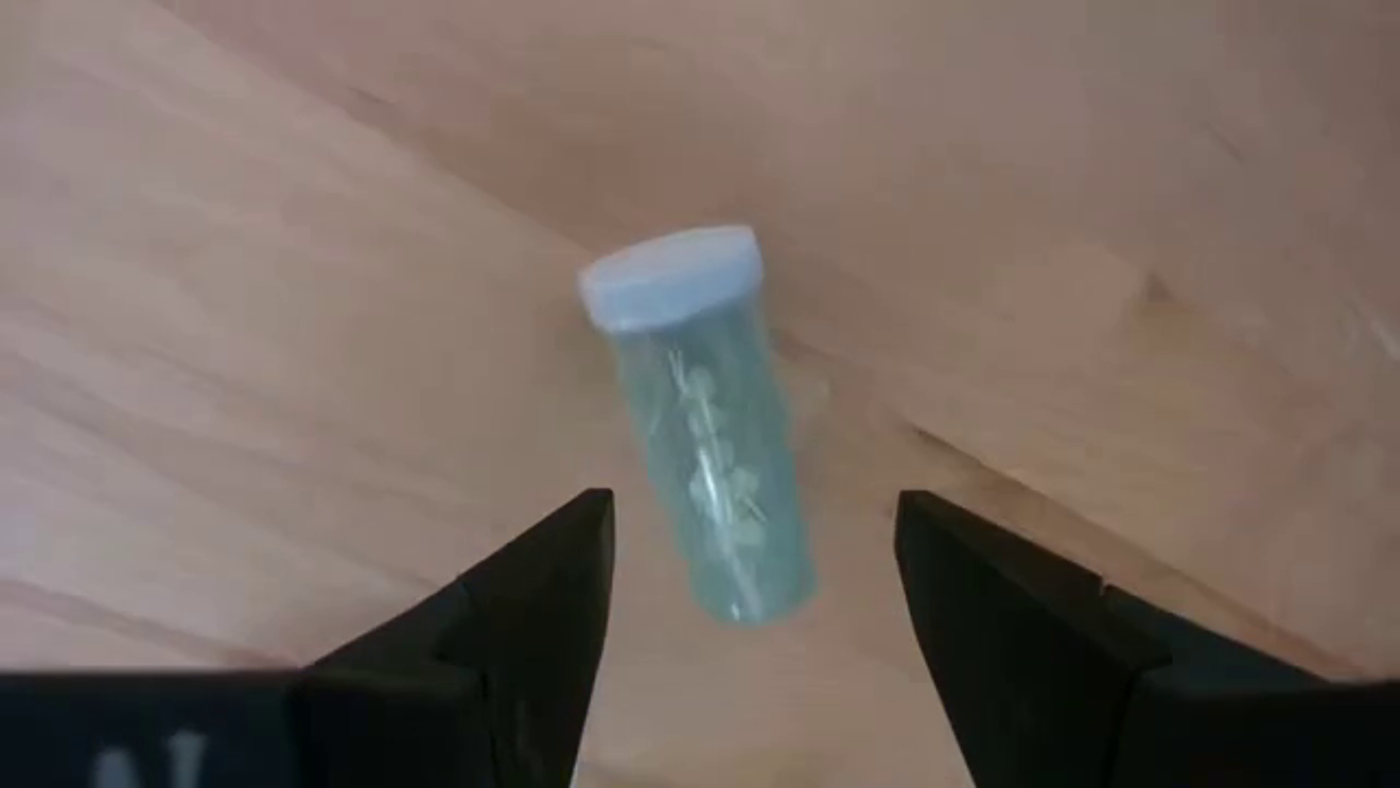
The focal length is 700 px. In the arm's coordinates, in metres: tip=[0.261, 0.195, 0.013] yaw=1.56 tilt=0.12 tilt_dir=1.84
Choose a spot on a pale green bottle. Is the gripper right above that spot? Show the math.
Pale green bottle: at (712, 438)
Going straight down, the gripper lands at: (744, 470)
Error right in the picture ≈ -0.006 m
Error up in the picture ≈ 0.007 m
Picture right, in the arm's axes = (cos(yaw), sin(yaw)) = (cos(1.56), sin(1.56)) = (0.011, 1.000)
Picture up, in the arm's axes = (-sin(yaw), cos(yaw)) = (-1.000, 0.011)
Move = error right × picture right + error up × picture up = -0.006 × (0.011, 1.000) + 0.007 × (-1.000, 0.011) = (-0.007, -0.006) m
New position = tip + move = (0.261, 0.195) + (-0.007, -0.006) = (0.254, 0.189) m
Length of the move = √((-0.007)² + (-0.006)²) = 0.009 m
Lined up (within 0.02 m)? 0.009 < 0.02, so yes
